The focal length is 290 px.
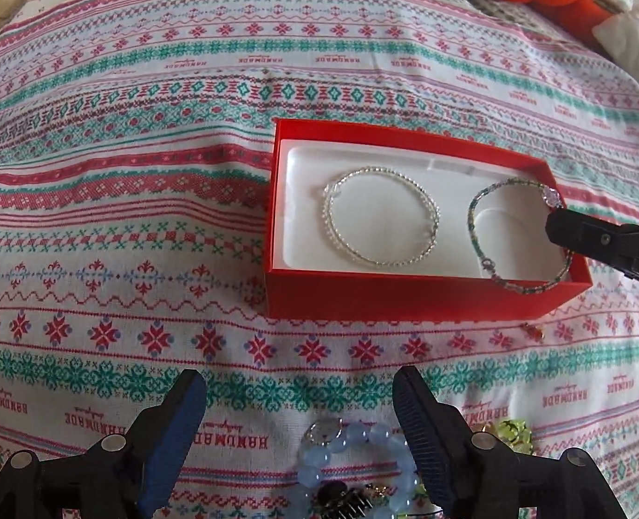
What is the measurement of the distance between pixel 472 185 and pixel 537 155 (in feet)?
0.477

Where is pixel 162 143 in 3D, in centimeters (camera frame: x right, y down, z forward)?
(-11.1, -8.5, 21.7)

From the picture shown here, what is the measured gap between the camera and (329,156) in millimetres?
188

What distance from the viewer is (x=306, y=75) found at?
26.0 centimetres

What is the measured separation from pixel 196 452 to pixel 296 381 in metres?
0.064

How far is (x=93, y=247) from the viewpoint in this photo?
16.9cm

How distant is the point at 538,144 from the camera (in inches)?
11.19

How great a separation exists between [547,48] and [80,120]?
0.581m

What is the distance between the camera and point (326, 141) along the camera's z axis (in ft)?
0.615

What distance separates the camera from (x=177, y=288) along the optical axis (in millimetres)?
167

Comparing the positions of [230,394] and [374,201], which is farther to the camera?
[374,201]

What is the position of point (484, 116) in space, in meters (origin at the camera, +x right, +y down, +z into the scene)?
(0.158, -0.137, 0.276)

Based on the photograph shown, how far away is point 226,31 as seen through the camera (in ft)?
0.938

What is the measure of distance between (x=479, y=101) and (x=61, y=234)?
376 mm

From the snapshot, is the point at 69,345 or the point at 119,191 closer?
the point at 69,345

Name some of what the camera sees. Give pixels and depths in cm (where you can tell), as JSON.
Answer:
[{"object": "small black hair clip", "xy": [344, 508], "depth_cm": 13.2}, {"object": "patterned red-and-green bedspread", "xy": [116, 227], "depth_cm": 18.0}, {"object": "yellow-green trinket", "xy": [506, 433]}, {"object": "red box", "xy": [395, 299], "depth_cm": 15.8}, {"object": "pale blue bead bracelet", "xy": [348, 482]}, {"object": "silver beaded bracelet", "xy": [381, 217]}]

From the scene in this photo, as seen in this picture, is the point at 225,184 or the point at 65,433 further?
the point at 225,184

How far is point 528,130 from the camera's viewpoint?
29.1 cm
